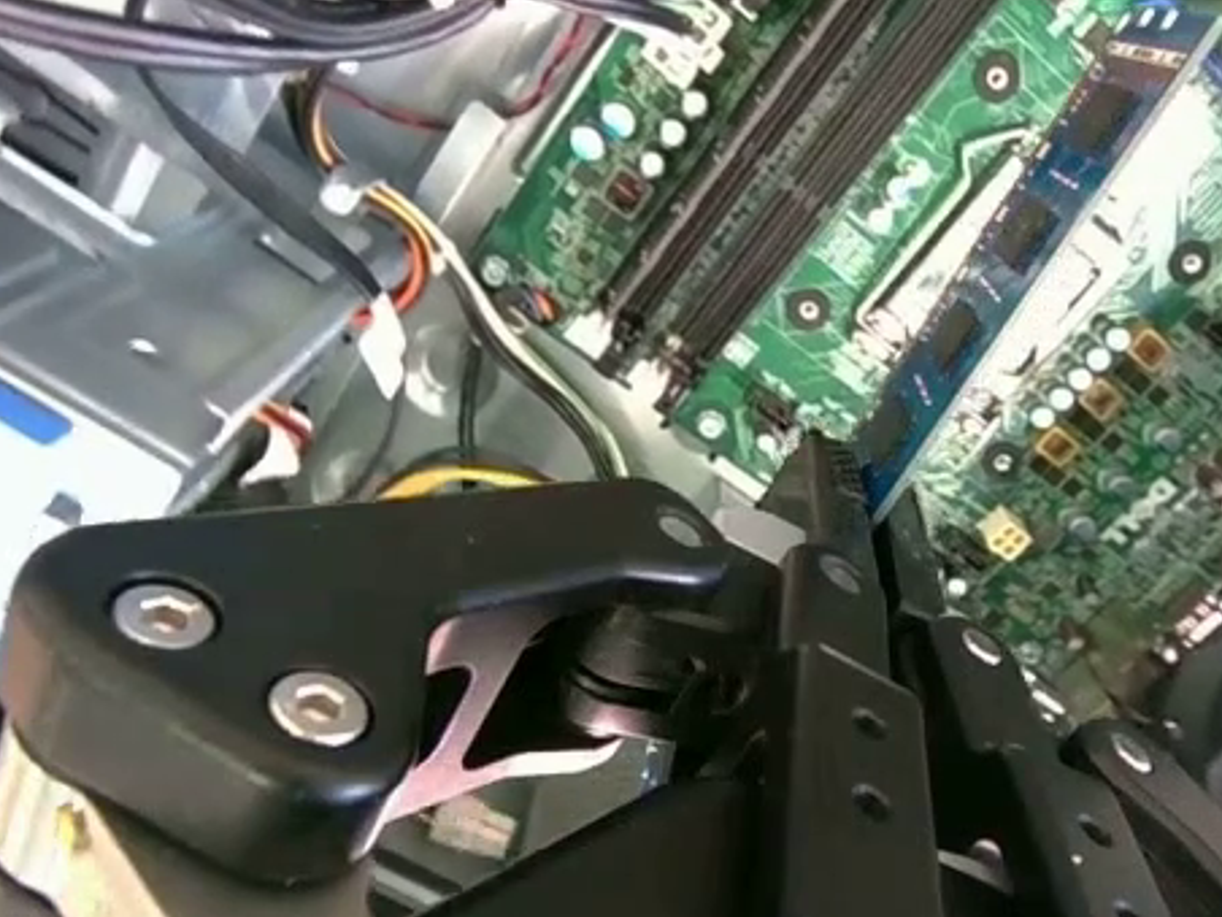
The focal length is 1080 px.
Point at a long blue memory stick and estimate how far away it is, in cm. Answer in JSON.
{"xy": [1163, 41], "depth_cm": 14.3}
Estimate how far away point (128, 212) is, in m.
0.282
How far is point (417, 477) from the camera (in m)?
0.277
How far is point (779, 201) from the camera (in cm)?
27.7
